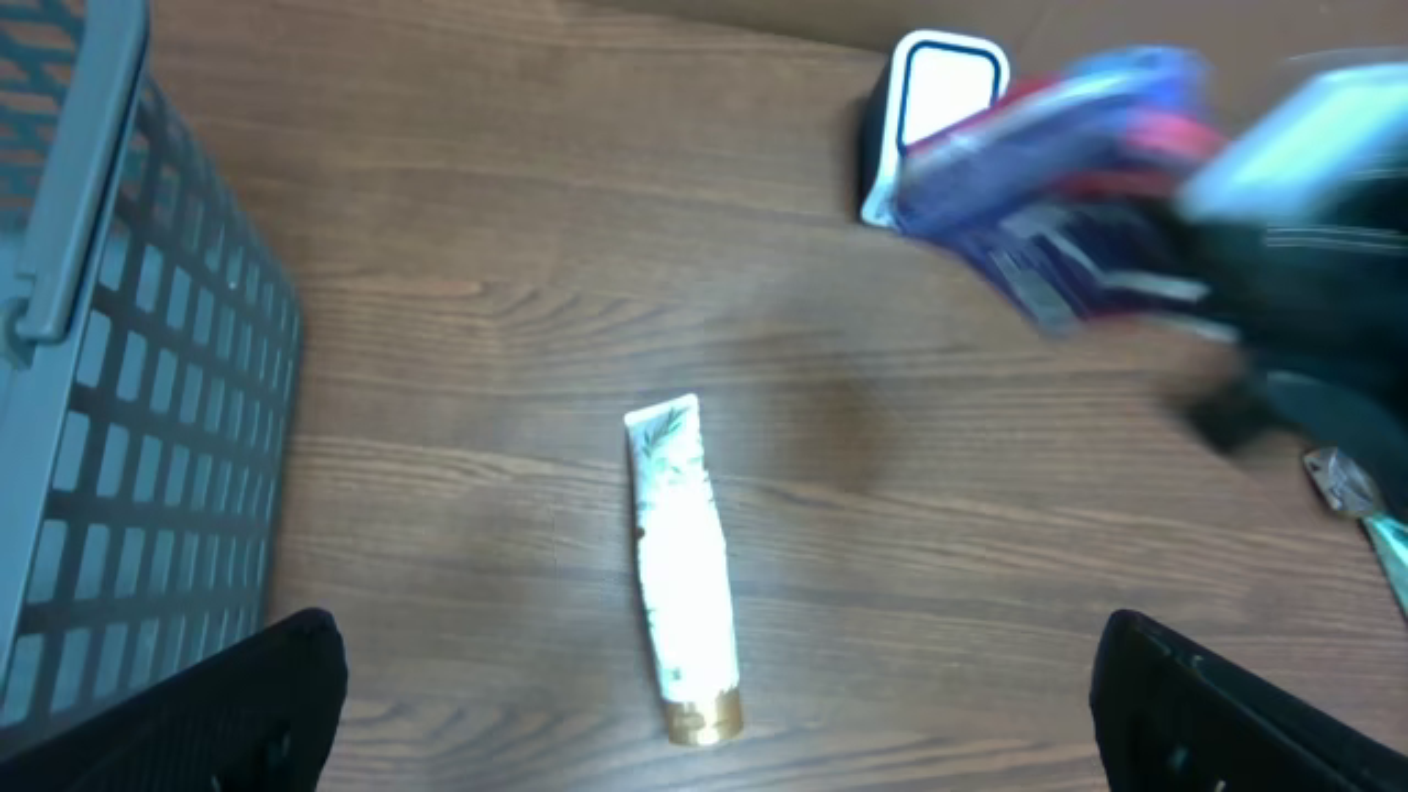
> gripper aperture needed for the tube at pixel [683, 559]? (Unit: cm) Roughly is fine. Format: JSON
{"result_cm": 5}
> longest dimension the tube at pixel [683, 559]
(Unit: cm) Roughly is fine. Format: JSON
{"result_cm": 21}
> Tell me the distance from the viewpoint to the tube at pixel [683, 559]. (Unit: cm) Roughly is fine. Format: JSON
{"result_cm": 44}
